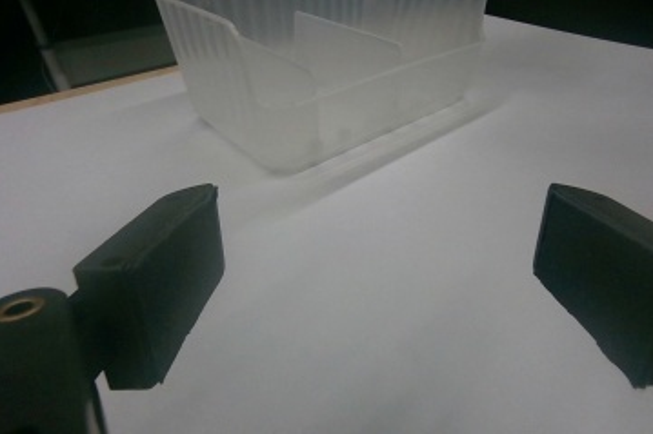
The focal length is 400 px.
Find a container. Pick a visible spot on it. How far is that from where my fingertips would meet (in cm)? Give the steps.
Where the fingertips would meet: pixel (372, 199), depth ≈ 10.8 cm
Container: pixel (333, 108), depth ≈ 24.8 cm
Forward = object depth − fingertip depth = 24.8 − 10.8 = 14.0 cm
Right of the fingertips ≈ -1.8 cm
Down from the fingertips ≈ -6.3 cm
Total distance = √(forward² + right² + down²) = √(14.0² + (-1.8)² + (-6.3)²) = 15.5 cm
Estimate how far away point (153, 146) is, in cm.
29.0
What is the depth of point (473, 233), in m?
0.22
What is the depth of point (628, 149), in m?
0.31
